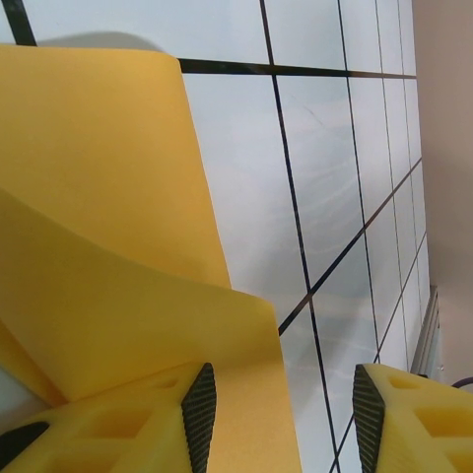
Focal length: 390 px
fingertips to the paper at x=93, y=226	2.2 inches
